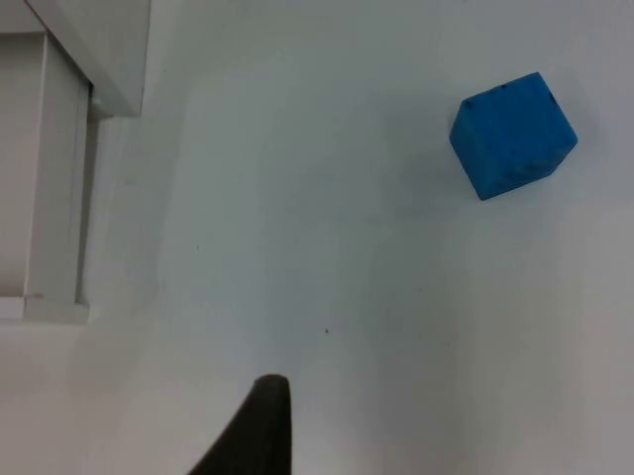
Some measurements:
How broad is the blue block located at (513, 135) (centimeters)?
The blue block located at (513, 135): about 6.8 centimeters.
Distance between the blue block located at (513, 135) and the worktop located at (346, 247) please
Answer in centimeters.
roughly 12.0 centimeters
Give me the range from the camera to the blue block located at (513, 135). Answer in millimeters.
Its depth is about 346 millimeters.
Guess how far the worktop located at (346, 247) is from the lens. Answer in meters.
Close to 0.387 meters.
